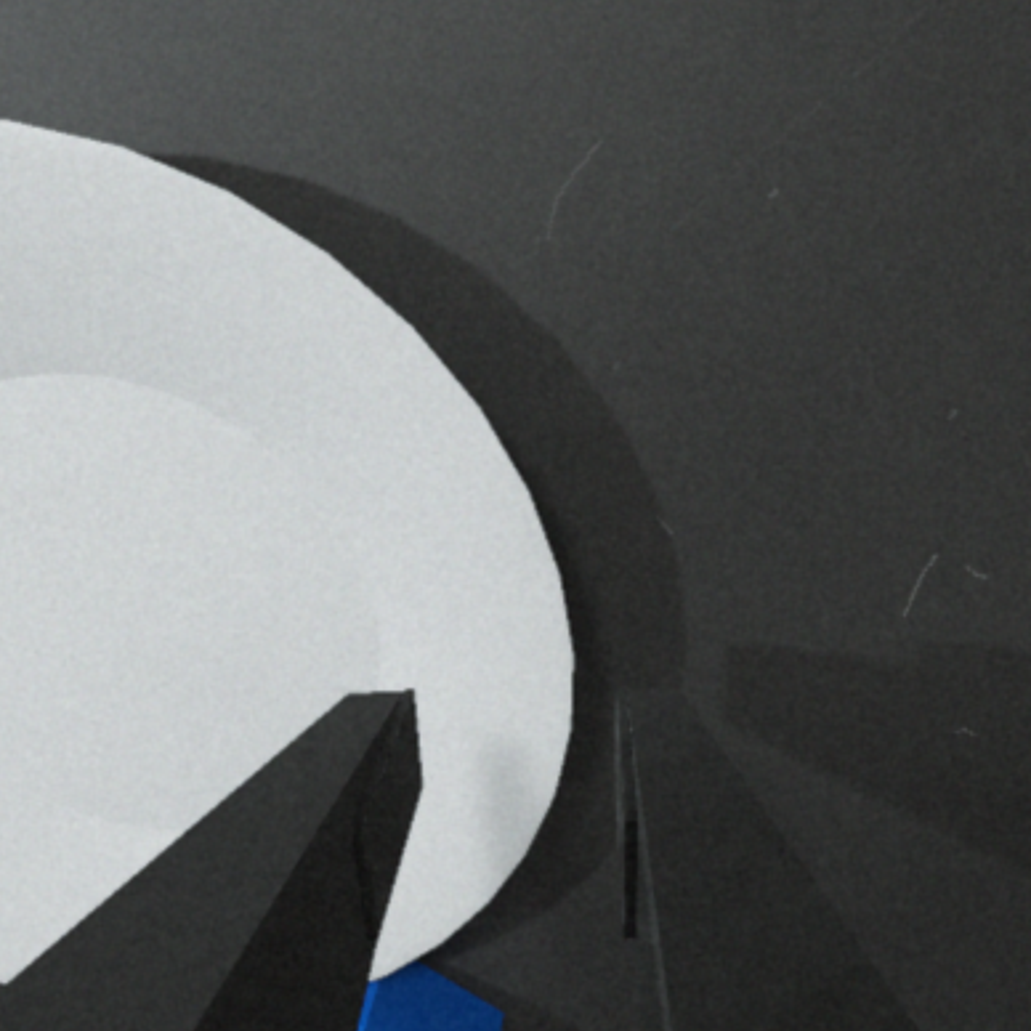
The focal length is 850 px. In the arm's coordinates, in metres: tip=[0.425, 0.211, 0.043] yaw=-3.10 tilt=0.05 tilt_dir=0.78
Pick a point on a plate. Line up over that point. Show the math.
Plate: at (102, 538)
Spot straight below the gripper: (537, 634)
Gap right in the picture ≈ -0.082 m
Gap up in the picture ≈ 0.011 m
Picture right, in the arm's axes = (cos(yaw), sin(yaw)) = (cos(-3.10), sin(-3.10)) = (-0.999, -0.042)
Picture up, in the arm's axes = (-sin(yaw), cos(yaw)) = (0.042, -0.999)
Move = gap right × picture right + gap up × picture up = -0.082 × (-0.999, -0.042) + 0.011 × (0.042, -0.999) = (0.082, -0.008) m
New position = tip + move = (0.425, 0.211) + (0.082, -0.008) = (0.507, 0.203) m
Length of the move = √(0.082² + (-0.008)²) = 0.082 m
Lined up to begin with (within 0.02 m)? 0.082 ≥ 0.02, so no
